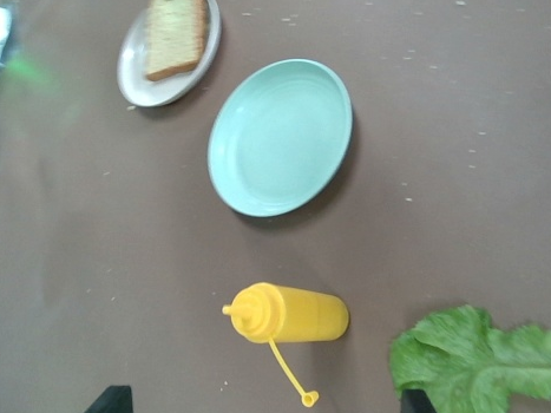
Prompt: Which direction, as seen by the camera, would carry the green lettuce leaf located at (465,361) away from the yellow squeeze bottle located at (268,313) rather than toward it: right or left?
Response: Right.

Prompt: Which side of the gripper, right or left, faces toward the green lettuce leaf located at (465,361) in the camera image?
Response: Right.

